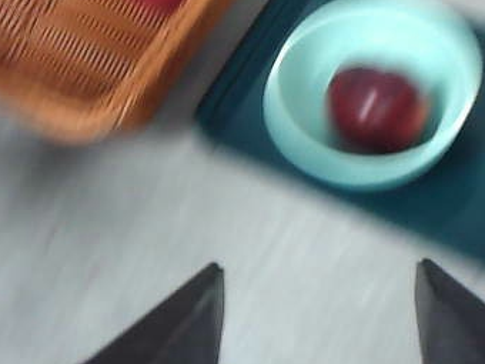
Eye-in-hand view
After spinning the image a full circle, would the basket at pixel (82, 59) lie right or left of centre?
left

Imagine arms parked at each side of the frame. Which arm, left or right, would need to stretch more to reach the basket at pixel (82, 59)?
right

